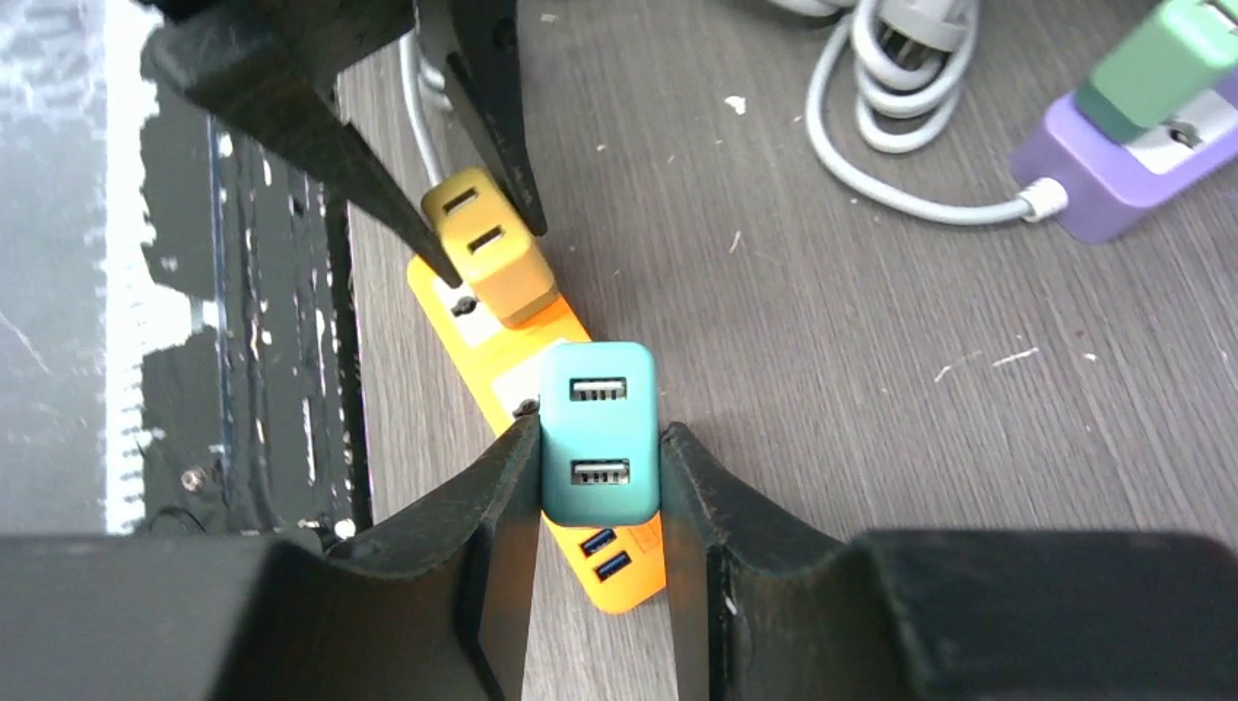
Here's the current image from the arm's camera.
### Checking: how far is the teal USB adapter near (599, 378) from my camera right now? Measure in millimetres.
137

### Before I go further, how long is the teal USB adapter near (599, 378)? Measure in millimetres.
39

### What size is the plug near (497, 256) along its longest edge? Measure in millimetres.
56

